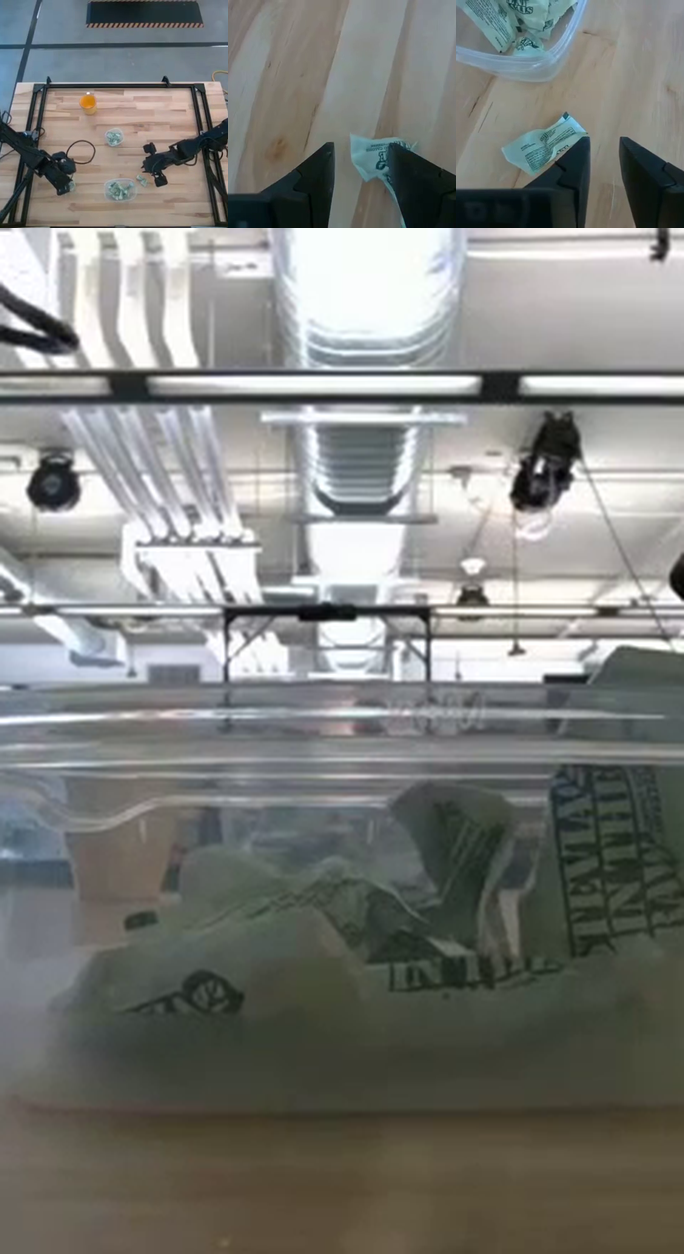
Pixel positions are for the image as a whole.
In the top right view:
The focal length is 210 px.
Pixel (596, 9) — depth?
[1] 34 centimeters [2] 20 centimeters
2
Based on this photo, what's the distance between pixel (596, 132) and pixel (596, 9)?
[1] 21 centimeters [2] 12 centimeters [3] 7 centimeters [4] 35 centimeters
2
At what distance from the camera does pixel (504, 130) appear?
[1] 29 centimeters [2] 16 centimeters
2
